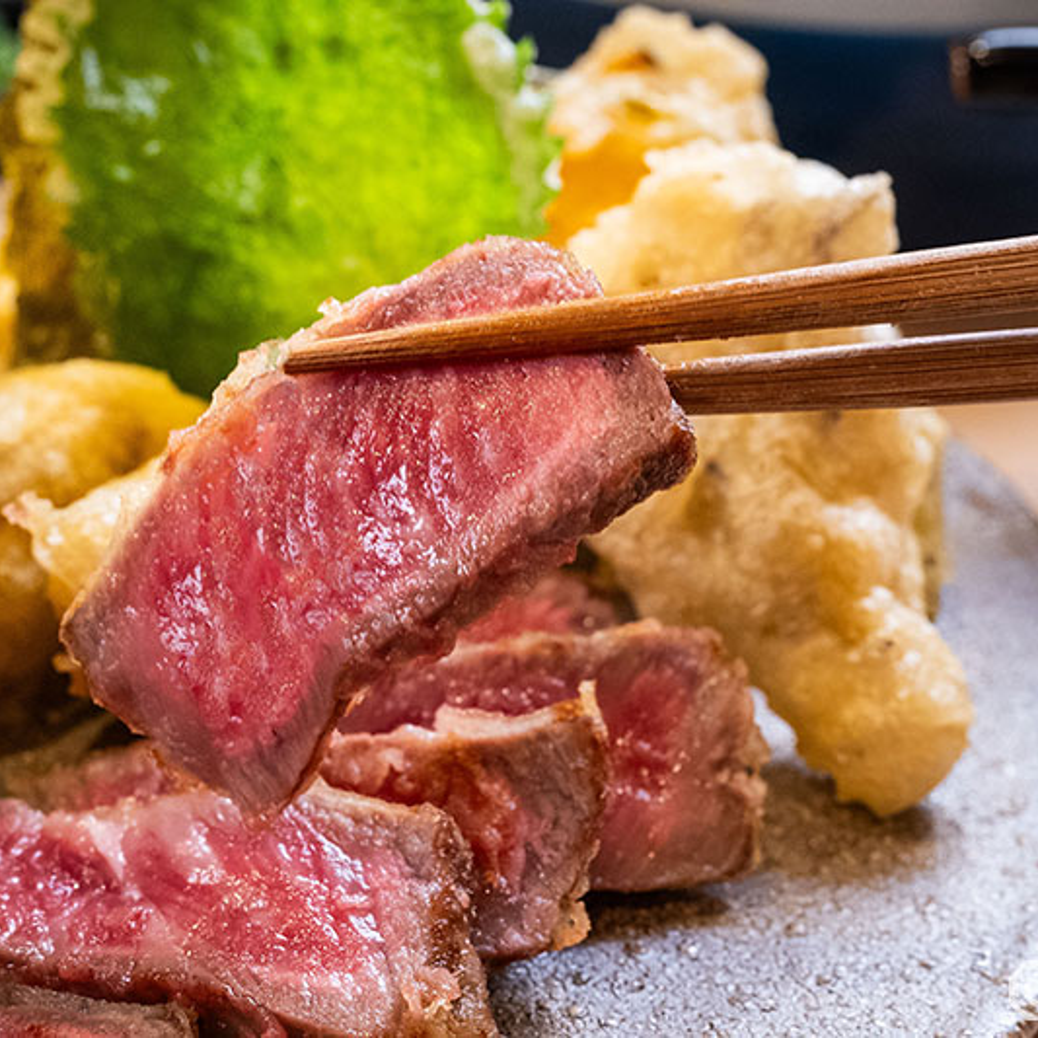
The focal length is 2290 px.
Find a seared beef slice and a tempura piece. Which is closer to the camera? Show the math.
Seared beef slice: pixel (172, 908), depth ≈ 21.9 cm
Tempura piece: pixel (795, 483), depth ≈ 25.8 cm
Depths: 21.9 < 25.8
Closer: seared beef slice
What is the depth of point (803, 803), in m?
0.250
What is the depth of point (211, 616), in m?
0.207
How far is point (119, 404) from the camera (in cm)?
27.3
